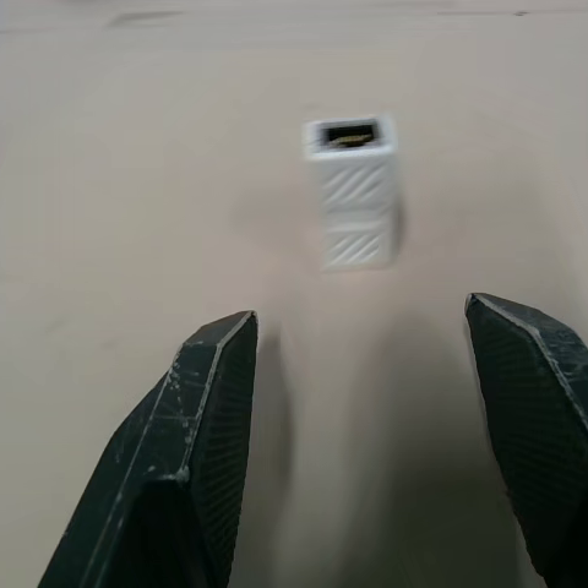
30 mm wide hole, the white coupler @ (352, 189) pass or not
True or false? True.
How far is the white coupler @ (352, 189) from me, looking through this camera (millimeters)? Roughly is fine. 108 mm.
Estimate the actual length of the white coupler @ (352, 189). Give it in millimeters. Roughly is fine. 35 mm.
